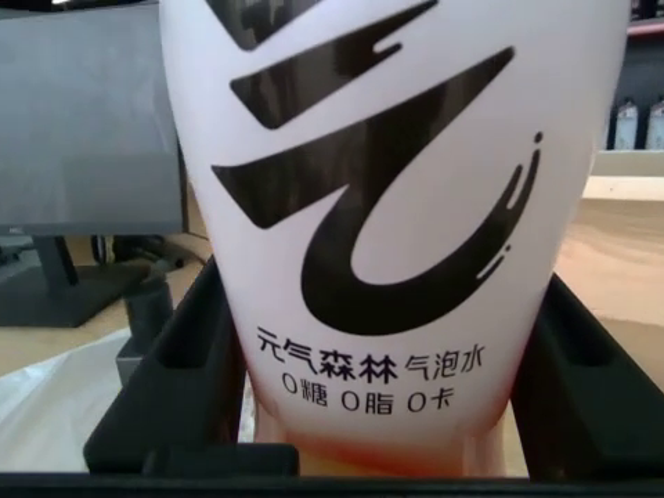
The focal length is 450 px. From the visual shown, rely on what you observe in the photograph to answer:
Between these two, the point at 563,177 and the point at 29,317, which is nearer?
the point at 563,177

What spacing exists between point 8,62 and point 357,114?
0.74 metres

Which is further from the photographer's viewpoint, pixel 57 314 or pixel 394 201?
pixel 57 314

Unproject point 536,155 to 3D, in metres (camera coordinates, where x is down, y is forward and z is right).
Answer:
(-0.013, 0.060, 0.028)

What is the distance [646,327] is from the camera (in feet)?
1.49

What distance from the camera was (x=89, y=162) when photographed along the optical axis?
0.59 m

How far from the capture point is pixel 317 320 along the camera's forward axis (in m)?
0.07

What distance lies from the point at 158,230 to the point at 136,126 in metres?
0.14

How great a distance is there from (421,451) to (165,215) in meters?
0.54

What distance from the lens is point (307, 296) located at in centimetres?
7.2

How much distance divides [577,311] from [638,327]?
458 mm

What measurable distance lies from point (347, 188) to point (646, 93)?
192.1 centimetres

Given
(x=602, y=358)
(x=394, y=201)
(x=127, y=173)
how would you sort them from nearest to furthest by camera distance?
(x=394, y=201)
(x=602, y=358)
(x=127, y=173)

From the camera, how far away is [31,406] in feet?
1.04

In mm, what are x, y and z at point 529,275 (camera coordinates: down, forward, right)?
(4, 73, 32)

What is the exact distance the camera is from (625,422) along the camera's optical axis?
69 millimetres

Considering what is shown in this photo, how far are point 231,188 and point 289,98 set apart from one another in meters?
0.02

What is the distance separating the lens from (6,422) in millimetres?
305

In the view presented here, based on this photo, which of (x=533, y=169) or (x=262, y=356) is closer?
(x=533, y=169)

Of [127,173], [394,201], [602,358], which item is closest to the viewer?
[394,201]

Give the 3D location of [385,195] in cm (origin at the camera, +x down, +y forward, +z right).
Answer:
(-0.7, 6.1, 0.7)

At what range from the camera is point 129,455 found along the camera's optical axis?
0.216ft

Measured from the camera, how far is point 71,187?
0.60m
